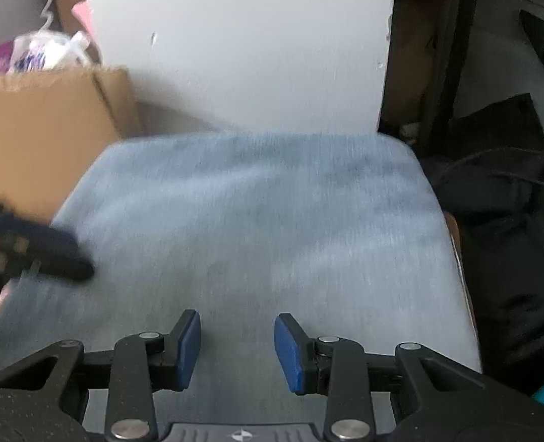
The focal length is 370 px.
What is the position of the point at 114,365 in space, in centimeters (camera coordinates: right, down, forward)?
(-3.4, 3.2, 7.4)

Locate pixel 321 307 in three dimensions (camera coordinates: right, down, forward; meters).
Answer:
(0.020, 0.034, 0.147)

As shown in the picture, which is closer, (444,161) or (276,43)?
(276,43)

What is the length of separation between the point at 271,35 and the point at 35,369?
26.8cm

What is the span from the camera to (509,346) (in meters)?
0.204

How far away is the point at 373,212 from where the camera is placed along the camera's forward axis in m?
0.204

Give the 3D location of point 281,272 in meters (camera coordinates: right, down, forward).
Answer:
(0.004, 0.022, 0.159)

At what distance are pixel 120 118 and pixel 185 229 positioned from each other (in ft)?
0.540

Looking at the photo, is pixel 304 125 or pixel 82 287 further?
pixel 304 125

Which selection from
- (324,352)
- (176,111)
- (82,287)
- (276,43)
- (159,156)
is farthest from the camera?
(176,111)

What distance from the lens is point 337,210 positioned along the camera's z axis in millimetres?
206

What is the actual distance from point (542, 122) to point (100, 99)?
0.494 m

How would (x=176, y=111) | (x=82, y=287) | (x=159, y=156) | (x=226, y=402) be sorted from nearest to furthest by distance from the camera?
(x=226, y=402) < (x=82, y=287) < (x=159, y=156) < (x=176, y=111)

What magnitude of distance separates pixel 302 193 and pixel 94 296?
12.4 centimetres

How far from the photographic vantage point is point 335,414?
0.061 metres

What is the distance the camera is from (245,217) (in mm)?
196

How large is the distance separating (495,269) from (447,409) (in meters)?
0.273

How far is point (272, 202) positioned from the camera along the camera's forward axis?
20.7cm

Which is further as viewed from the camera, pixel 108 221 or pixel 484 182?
pixel 484 182

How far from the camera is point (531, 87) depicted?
371 millimetres

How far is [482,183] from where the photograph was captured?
12.67 inches

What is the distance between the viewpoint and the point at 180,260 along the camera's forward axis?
16.7 cm

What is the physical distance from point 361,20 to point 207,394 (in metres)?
0.261
